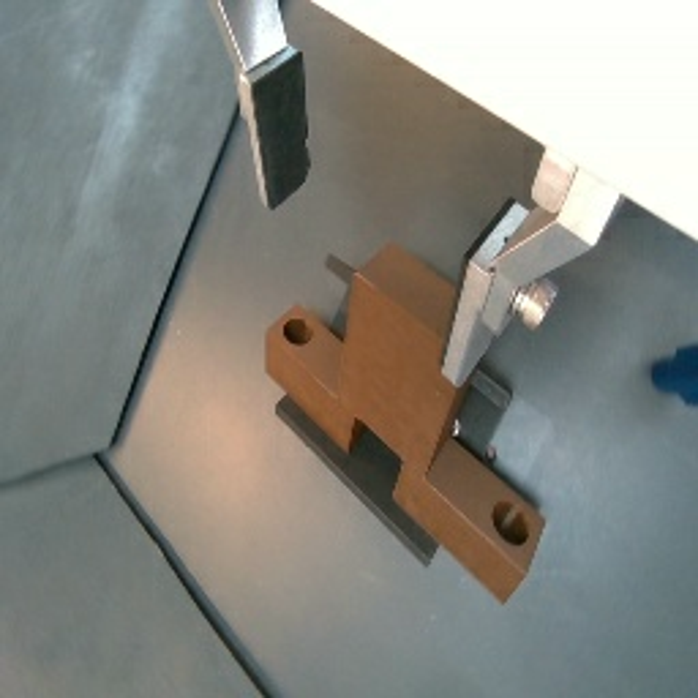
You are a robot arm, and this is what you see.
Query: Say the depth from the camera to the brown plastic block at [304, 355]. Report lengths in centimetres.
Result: 26.4cm.
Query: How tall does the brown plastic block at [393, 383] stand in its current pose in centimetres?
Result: 9.4cm.
